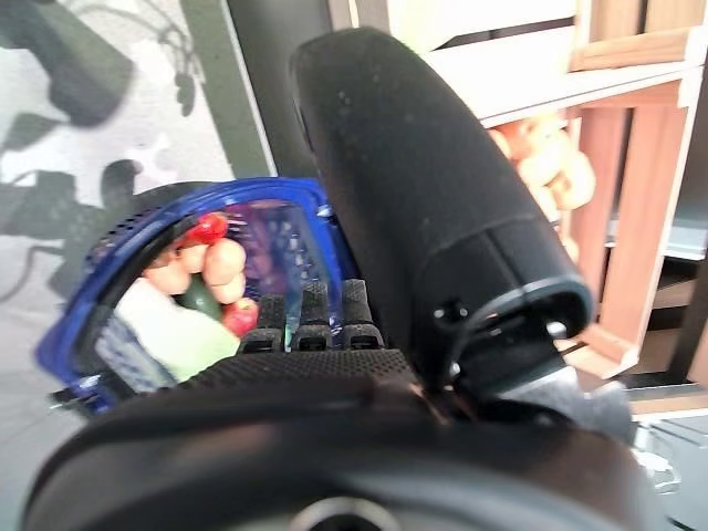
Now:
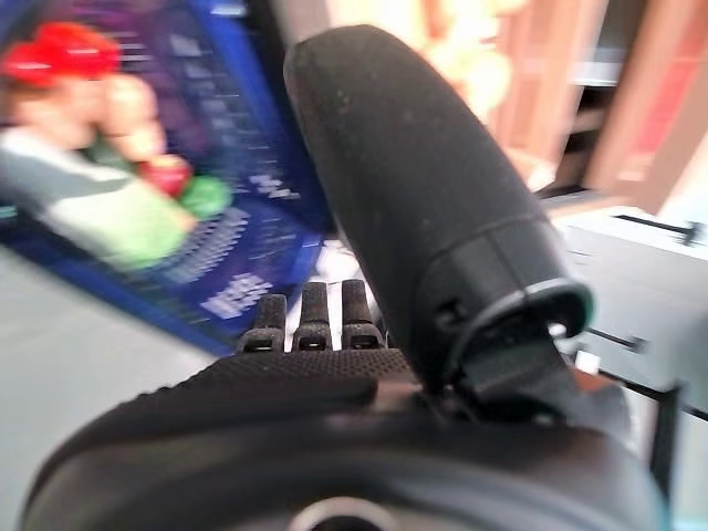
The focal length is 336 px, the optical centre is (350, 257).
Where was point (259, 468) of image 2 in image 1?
on the gripper
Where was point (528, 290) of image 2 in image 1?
on the gripper
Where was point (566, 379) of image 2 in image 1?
on the gripper
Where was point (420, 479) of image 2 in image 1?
on the gripper
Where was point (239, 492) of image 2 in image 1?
on the gripper
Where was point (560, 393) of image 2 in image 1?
on the gripper
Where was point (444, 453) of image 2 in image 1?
on the gripper
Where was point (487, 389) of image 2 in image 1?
on the gripper
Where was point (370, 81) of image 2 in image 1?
on the gripper
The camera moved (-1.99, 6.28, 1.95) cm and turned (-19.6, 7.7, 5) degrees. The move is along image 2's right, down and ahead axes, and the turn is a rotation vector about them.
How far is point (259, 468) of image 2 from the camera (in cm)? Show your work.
In image 1: it moves with the camera, so can't triangulate
Estimated depth ≈ 5.0 cm
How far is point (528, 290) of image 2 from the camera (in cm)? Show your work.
In image 1: it moves with the camera, so can't triangulate
Estimated depth ≈ 5.3 cm
